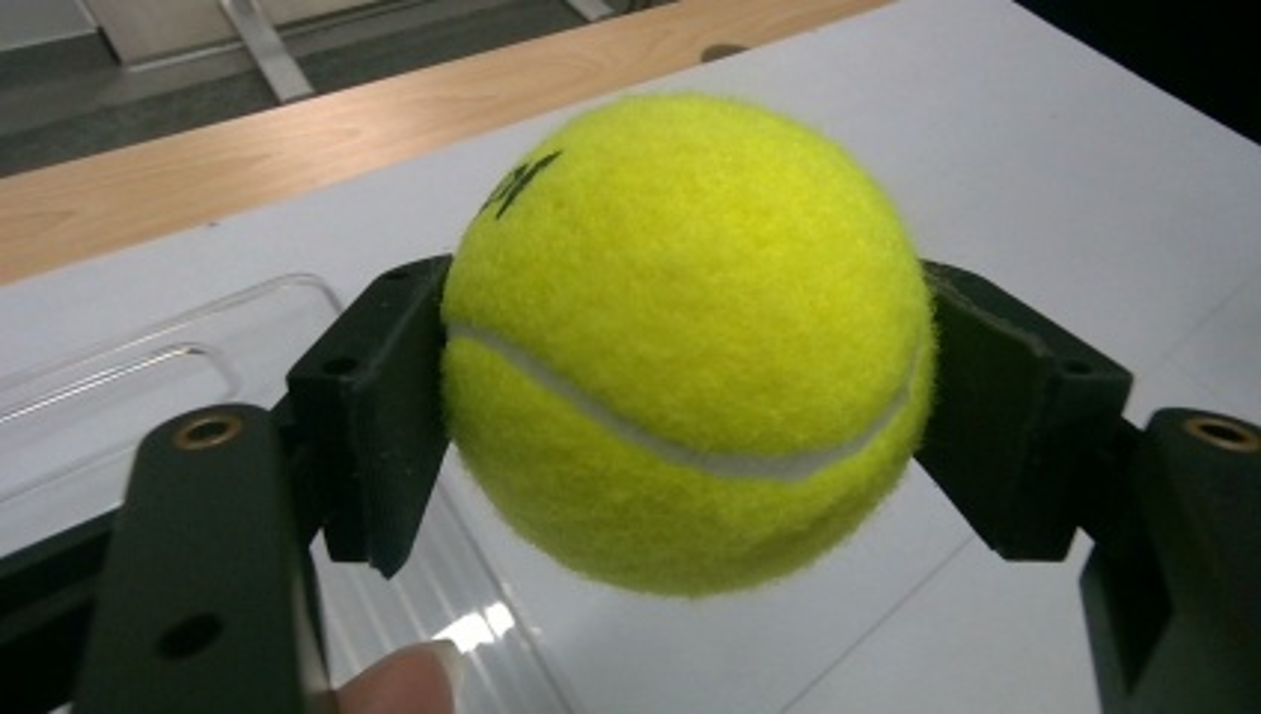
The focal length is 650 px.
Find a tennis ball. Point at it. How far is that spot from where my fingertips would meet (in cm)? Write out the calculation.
Where the fingertips would meet: at (659, 329), depth ≈ 10.8 cm
Tennis ball: at (688, 316), depth ≈ 7.3 cm
Forward = object depth - fingertip depth = 7.3 - 10.8 = -3.5 cm
Right of the fingertips ≈ 0.2 cm
Down from the fingertips ≈ 0.0 cm
Total distance = √(forward² + right² + down²) = √((-3.5)² + 0.2² + 0.0²) = 3.5 cm
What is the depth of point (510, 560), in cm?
22.1
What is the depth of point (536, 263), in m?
0.08
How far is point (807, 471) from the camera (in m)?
0.08
